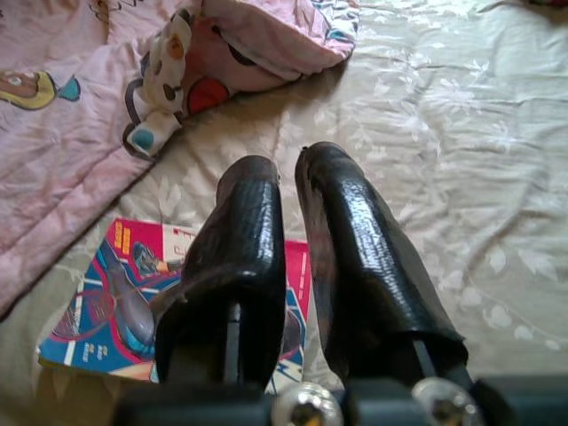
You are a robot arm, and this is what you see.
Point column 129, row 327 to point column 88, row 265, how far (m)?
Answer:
0.087 metres
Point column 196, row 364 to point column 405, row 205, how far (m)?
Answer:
0.384 metres
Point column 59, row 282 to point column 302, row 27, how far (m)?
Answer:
0.567 metres
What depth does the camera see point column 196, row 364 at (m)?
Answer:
0.069 metres
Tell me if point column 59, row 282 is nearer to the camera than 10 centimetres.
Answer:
No
